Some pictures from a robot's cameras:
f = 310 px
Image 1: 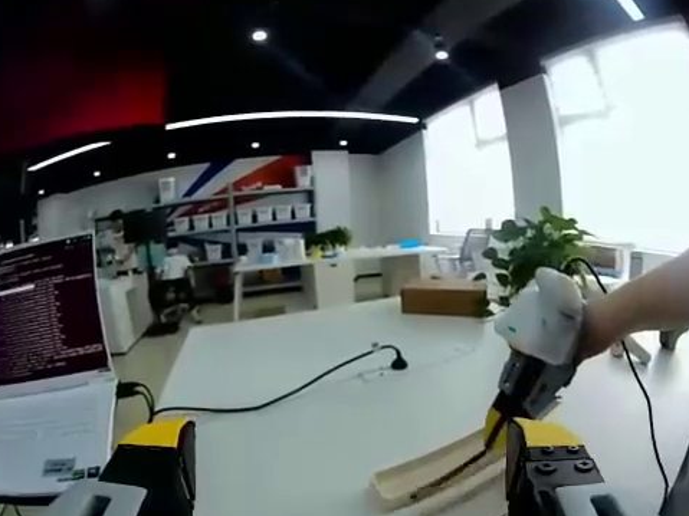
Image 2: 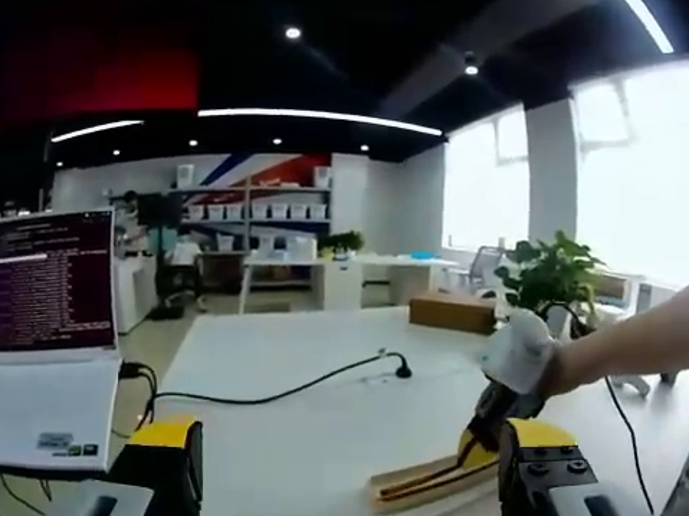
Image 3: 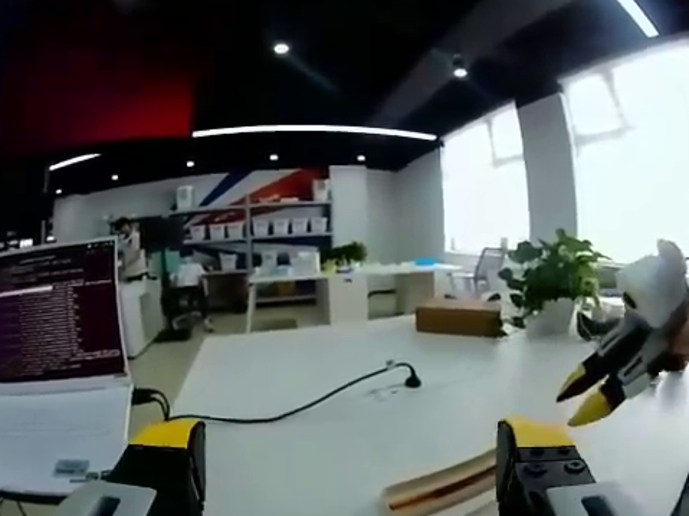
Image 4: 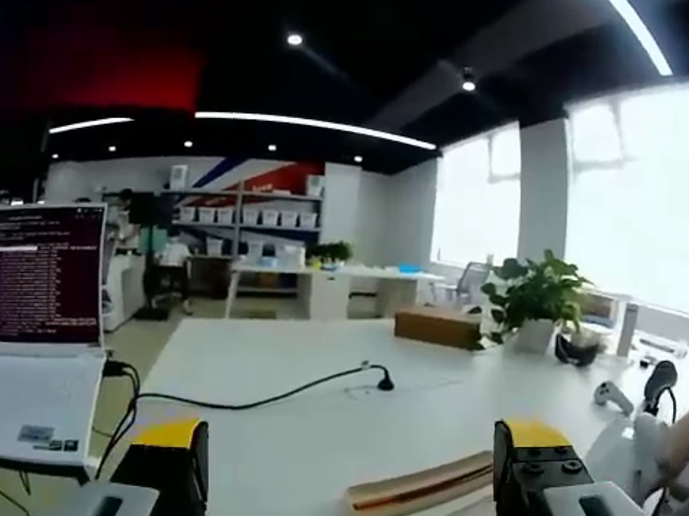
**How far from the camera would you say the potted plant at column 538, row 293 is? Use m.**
0.87 m

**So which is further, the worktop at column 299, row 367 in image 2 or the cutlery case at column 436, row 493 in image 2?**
the worktop

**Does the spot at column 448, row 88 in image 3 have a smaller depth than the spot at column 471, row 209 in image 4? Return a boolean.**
true

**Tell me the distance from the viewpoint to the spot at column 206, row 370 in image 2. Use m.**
0.62 m

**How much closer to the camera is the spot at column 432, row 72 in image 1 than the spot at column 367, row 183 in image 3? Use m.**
2.89 m

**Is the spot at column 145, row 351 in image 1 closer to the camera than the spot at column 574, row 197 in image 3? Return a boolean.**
false

